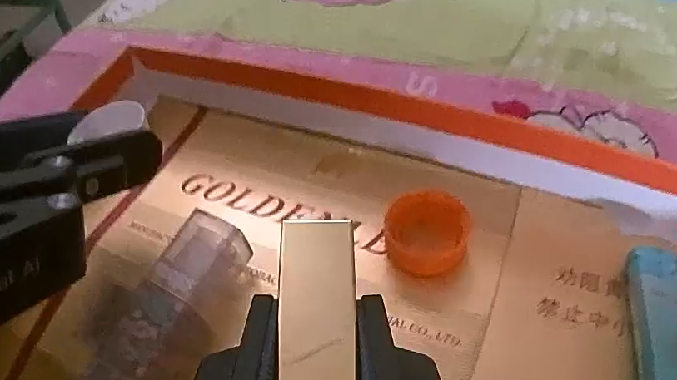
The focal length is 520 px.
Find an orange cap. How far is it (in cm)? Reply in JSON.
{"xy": [427, 233], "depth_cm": 17.8}
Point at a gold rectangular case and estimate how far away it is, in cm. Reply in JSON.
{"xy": [316, 341], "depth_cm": 10.7}
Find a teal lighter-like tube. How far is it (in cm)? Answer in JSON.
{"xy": [669, 362], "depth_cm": 12.5}
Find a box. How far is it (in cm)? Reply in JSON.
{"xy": [465, 125], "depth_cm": 18.2}
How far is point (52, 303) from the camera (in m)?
0.175
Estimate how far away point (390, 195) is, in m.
0.194
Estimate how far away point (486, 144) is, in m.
0.184
